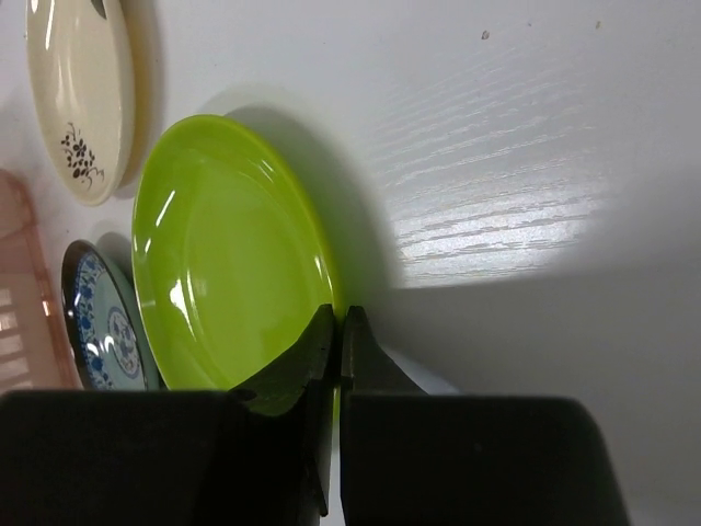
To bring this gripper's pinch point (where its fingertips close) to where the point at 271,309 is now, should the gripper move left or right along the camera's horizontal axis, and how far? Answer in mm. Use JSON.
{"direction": "left", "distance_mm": 31}

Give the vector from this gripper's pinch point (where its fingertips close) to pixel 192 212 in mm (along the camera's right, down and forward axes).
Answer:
(-75, -42, 58)

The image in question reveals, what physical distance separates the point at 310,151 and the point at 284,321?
68 mm

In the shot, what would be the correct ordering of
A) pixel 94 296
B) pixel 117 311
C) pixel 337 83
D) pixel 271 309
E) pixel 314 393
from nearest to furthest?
pixel 314 393
pixel 337 83
pixel 271 309
pixel 117 311
pixel 94 296

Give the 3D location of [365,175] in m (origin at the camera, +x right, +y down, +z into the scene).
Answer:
(0.002, -0.027, 0.137)

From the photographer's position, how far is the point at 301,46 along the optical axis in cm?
14.5

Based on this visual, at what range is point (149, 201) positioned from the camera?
21.1 cm

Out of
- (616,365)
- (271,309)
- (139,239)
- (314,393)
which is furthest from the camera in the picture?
(139,239)

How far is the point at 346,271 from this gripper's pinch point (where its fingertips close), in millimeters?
15

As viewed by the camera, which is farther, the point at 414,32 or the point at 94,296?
the point at 94,296

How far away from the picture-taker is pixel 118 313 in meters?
0.304

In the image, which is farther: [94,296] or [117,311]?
[94,296]

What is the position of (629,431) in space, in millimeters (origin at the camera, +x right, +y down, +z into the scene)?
(63, 40, 99)

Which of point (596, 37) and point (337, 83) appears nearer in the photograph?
point (596, 37)

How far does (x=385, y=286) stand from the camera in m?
0.140

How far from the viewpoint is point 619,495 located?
0.031 m

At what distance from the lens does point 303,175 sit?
15.6cm

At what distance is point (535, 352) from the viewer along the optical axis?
0.111 meters

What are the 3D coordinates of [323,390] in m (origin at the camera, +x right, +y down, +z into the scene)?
(-0.007, 0.023, 0.077)

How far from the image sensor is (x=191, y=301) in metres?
0.225

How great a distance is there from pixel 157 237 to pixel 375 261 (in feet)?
0.448

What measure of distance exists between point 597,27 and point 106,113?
0.265 metres

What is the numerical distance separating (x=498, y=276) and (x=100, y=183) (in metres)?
0.258

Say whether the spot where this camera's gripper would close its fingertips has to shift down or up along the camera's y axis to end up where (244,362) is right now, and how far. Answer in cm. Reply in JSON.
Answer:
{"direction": "down", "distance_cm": 2.9}

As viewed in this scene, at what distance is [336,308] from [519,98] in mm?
77

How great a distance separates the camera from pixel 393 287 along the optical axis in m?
0.138

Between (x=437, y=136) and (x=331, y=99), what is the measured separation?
0.042m
